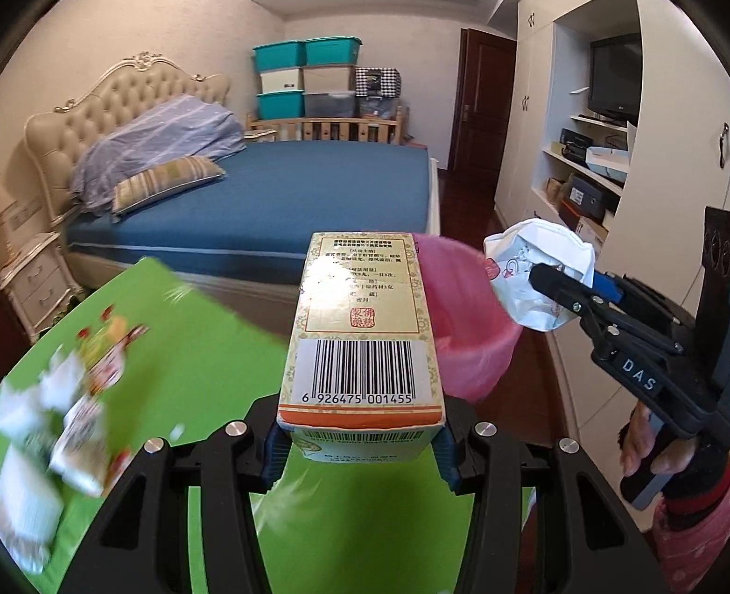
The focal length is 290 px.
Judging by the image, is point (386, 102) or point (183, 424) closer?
point (183, 424)

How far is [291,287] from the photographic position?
0.812 metres

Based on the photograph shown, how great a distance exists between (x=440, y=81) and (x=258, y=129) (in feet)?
7.680

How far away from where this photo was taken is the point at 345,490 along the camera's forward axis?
0.543 feet

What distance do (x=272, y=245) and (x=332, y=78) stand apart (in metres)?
2.717

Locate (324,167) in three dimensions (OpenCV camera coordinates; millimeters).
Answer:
(-193, -621, 1270)

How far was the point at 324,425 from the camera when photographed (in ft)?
0.249

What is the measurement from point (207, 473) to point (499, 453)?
7.4 centimetres

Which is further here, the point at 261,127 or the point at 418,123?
the point at 418,123

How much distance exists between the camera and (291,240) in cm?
73.3

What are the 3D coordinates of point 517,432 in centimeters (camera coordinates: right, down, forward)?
(58.0, 51.1, 89.1)

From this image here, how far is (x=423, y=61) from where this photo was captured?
8.851 ft

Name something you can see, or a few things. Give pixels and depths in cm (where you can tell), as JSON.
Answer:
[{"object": "green table", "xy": [200, 369], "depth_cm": 23.2}, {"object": "blue sheet", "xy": [293, 191], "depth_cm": 97.4}, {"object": "wrapper", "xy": [520, 289], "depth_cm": 15.8}, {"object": "bin", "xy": [461, 322], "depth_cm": 42.5}, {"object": "yellow cardboard box", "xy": [363, 331], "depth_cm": 9.8}, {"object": "white nightstand", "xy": [36, 280]}]

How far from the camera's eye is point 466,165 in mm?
3249

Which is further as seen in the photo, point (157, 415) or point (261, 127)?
point (261, 127)

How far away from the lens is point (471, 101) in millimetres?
2741

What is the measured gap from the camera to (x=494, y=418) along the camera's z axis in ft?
3.112

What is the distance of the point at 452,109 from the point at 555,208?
2.591 m
